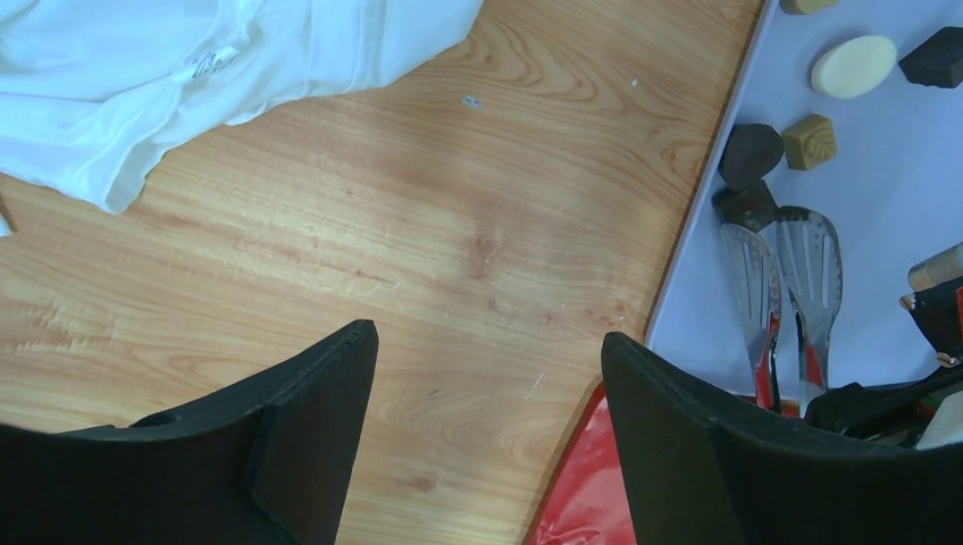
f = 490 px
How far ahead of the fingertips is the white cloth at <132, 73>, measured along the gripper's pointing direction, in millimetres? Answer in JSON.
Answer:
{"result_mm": 111}
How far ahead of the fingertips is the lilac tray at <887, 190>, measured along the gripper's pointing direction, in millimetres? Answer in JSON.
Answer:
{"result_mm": 145}
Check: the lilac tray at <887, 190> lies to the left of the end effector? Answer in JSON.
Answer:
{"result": false}
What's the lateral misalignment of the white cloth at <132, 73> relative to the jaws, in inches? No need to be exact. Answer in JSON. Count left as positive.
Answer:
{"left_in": 6}
